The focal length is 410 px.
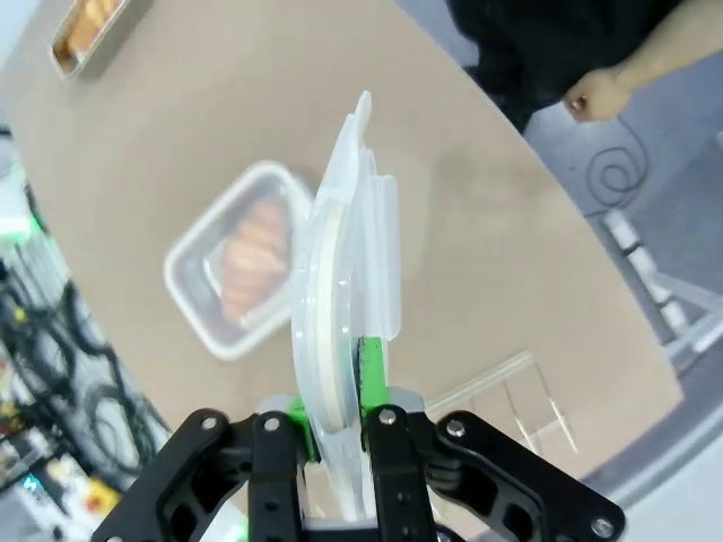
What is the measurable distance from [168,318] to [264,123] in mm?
283

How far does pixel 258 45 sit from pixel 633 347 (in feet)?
1.78

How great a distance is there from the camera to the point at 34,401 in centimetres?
80.0

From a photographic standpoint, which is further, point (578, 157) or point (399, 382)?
point (578, 157)

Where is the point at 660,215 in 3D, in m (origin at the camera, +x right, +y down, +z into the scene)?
(0.969, -0.211, 1.080)

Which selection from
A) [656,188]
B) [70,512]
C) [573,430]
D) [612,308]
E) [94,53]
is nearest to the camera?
[612,308]

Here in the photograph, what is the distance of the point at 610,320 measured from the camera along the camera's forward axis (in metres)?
0.38

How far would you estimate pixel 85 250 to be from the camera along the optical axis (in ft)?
1.75

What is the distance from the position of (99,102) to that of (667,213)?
1506 millimetres

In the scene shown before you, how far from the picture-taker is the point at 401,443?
9.7cm

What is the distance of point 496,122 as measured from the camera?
37.7cm

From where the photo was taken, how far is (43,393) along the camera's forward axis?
804 millimetres

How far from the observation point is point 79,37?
17.35 inches

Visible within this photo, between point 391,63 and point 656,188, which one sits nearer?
point 391,63

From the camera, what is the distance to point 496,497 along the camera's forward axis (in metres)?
0.09

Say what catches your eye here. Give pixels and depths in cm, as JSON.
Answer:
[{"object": "lidded container", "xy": [200, 289], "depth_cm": 46.3}]

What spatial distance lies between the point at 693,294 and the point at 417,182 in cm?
91.7

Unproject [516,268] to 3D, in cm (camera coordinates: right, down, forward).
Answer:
(15.5, -1.2, 39.5)
